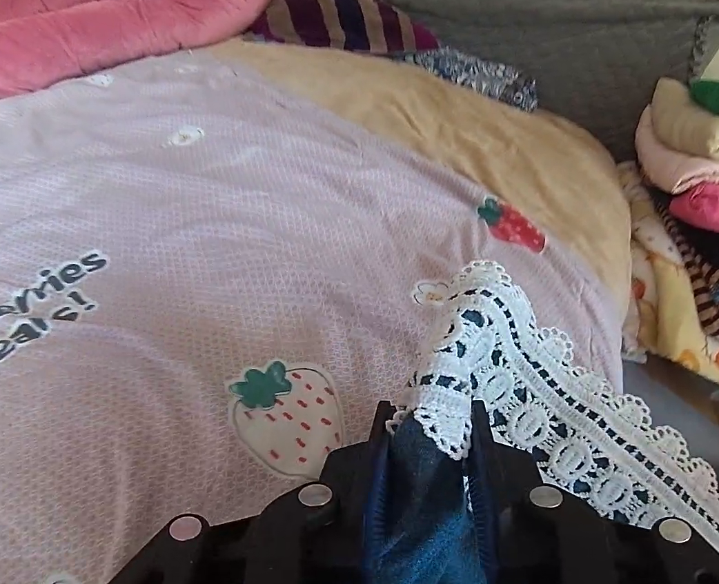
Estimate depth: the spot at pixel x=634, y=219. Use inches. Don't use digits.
Twenty-six inches
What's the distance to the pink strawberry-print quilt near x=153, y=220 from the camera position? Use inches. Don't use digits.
Eleven inches
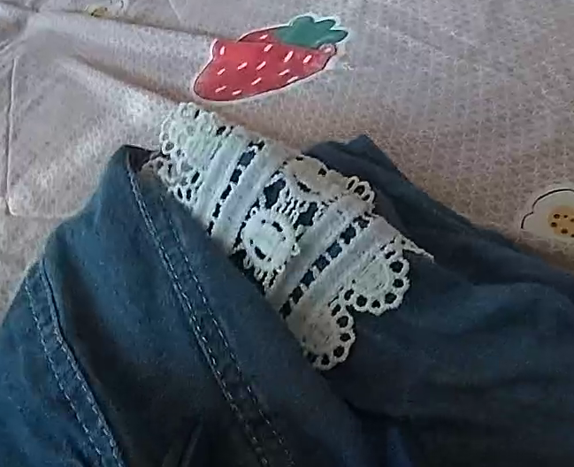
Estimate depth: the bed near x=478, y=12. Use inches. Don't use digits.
Nine inches
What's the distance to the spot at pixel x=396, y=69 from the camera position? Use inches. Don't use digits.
Nine inches
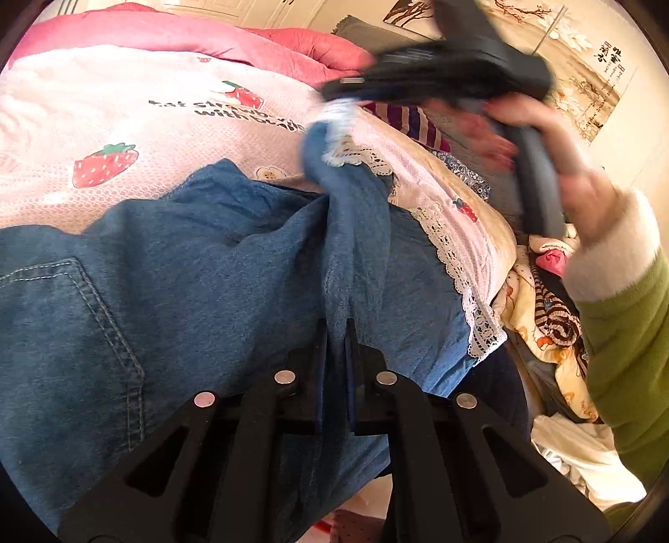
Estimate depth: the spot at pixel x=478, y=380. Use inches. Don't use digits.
Nine inches
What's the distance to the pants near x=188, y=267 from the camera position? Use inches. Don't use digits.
Four inches
